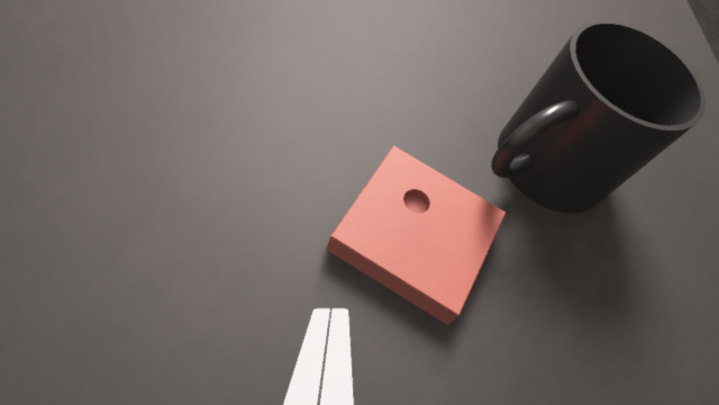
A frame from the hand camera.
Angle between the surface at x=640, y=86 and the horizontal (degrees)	90
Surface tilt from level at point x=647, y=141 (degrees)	90
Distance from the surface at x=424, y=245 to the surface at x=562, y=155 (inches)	3.7
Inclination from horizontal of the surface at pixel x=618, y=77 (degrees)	90
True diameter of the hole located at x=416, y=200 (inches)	0.6
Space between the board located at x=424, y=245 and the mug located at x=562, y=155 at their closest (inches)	0.6
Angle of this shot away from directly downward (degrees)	33
